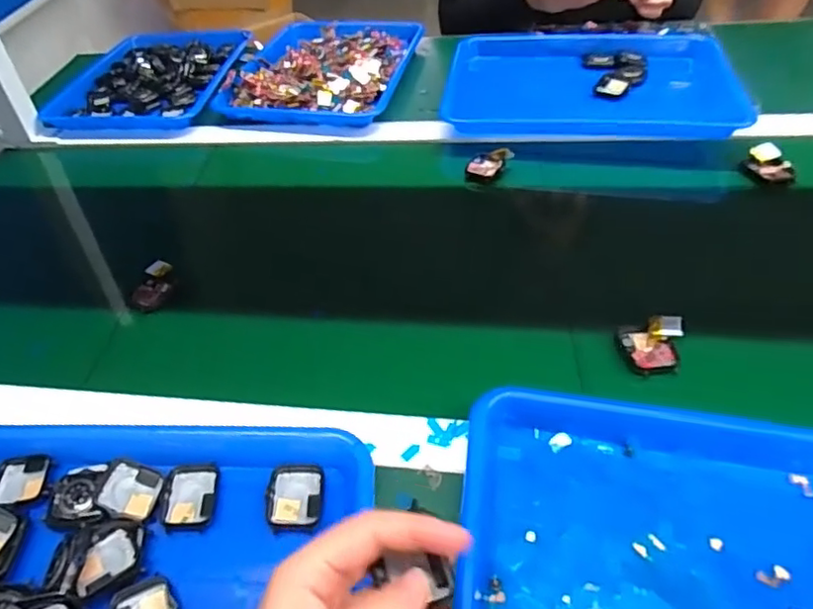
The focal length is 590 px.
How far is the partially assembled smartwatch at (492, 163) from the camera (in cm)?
67.4
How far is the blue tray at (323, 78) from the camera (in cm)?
90.5
